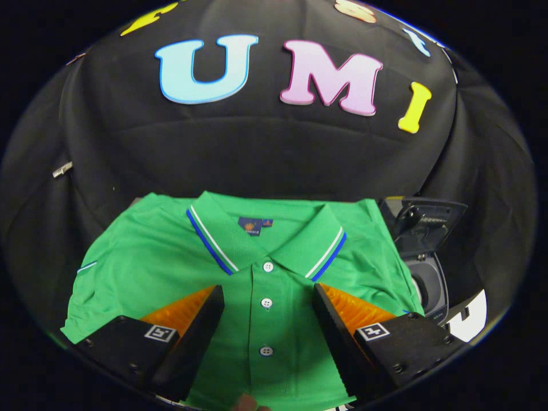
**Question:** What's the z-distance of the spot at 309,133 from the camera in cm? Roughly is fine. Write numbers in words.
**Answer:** fifty-nine centimetres

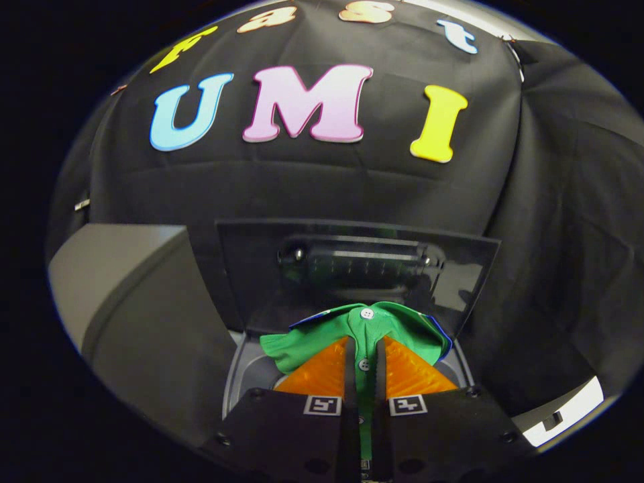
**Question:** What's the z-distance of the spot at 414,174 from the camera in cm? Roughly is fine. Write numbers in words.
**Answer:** sixty-two centimetres

